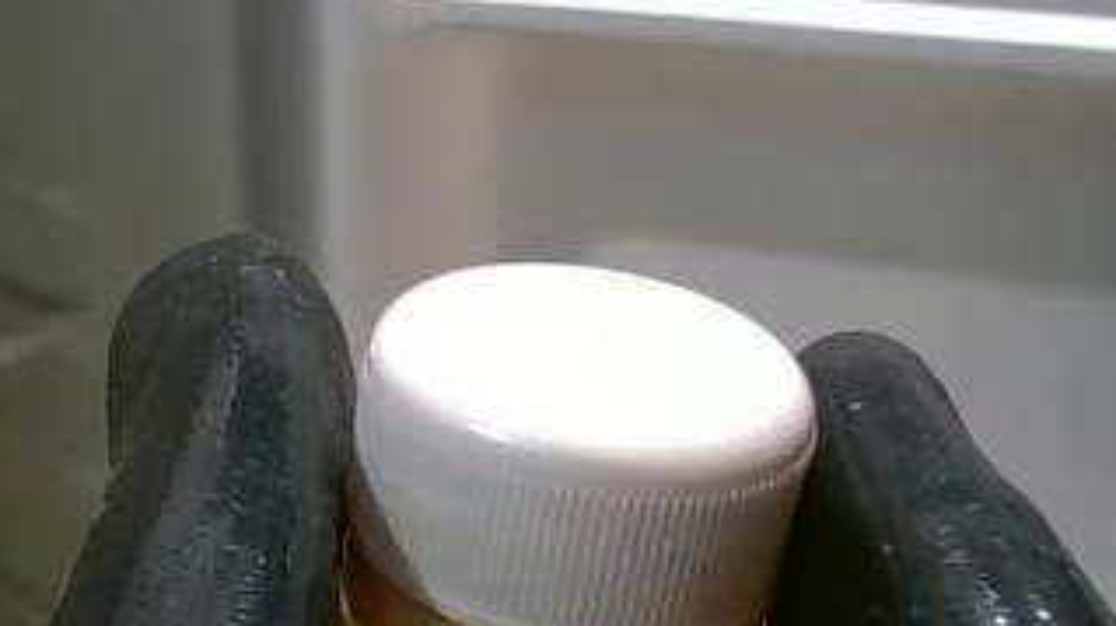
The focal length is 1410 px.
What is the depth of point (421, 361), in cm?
8.0
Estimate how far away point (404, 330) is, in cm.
8.5
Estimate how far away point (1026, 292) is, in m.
0.384
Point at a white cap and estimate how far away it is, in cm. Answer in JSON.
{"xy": [585, 438], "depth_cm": 7.4}
